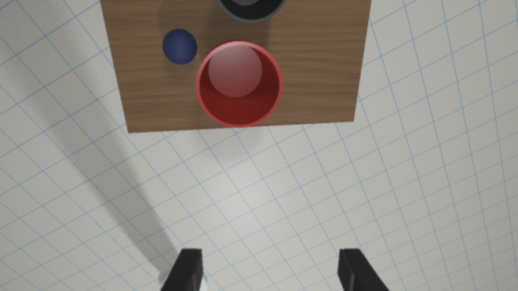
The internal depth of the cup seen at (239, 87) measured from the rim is 9 cm.
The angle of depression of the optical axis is 64 degrees.
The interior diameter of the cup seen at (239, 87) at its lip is 9 cm.
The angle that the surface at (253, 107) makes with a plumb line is 6 degrees.
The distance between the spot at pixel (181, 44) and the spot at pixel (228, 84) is 9 cm.
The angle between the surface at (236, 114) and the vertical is 4 degrees.
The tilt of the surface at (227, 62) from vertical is 90 degrees.
